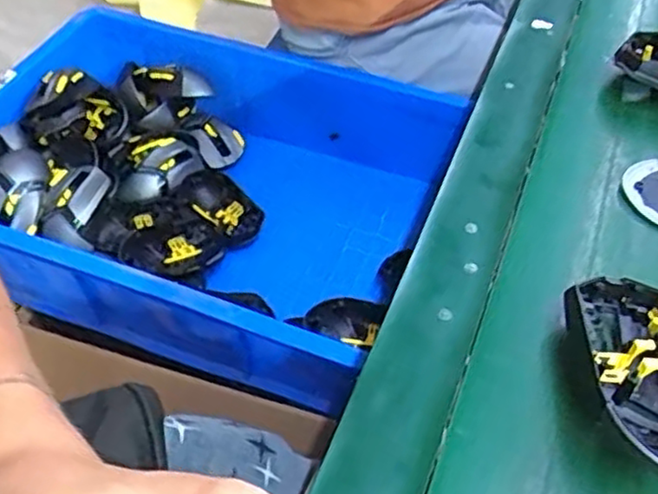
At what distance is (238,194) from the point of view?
867mm

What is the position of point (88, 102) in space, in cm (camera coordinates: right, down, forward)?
(-30.1, -18.2, 87.9)

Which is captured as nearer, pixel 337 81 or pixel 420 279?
pixel 420 279

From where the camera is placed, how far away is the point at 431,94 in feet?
2.735

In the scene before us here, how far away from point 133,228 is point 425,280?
21.50 inches

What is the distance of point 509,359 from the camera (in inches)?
14.49

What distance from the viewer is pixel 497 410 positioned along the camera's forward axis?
350mm

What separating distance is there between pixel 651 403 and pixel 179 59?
795mm

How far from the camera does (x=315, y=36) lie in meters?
0.882

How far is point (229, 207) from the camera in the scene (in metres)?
0.861

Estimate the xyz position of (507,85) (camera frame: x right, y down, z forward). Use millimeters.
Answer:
(137, -124, 515)

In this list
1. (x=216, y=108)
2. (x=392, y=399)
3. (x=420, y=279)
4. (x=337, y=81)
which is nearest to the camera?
(x=392, y=399)

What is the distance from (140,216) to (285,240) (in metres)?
0.179

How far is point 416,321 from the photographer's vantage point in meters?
0.376

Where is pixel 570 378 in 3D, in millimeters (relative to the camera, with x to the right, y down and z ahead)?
(126, 69, 350)

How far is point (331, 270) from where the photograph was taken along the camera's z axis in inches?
33.55

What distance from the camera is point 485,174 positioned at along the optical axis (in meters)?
0.451

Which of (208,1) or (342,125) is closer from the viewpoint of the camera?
(342,125)

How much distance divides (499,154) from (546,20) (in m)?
0.184

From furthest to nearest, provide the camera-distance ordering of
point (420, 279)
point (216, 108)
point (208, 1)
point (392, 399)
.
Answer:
point (208, 1) → point (216, 108) → point (420, 279) → point (392, 399)

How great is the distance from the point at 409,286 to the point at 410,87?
503 mm

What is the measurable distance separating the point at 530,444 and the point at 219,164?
669 mm

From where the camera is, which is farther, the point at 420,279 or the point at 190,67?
the point at 190,67
